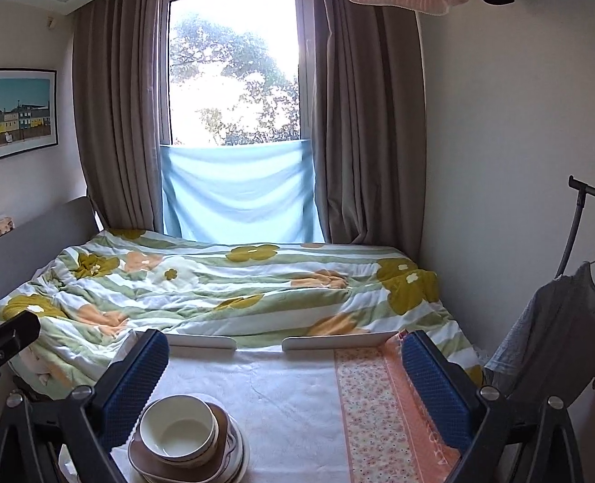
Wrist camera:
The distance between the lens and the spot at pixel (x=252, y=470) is 31 cm.
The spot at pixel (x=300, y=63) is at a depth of 142 cm.
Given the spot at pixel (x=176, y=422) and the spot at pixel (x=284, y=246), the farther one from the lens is the spot at pixel (x=284, y=246).
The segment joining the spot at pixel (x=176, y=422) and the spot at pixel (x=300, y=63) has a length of 174 cm.
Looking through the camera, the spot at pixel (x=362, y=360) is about 54 cm away.
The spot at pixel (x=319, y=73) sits 131 cm from the camera.
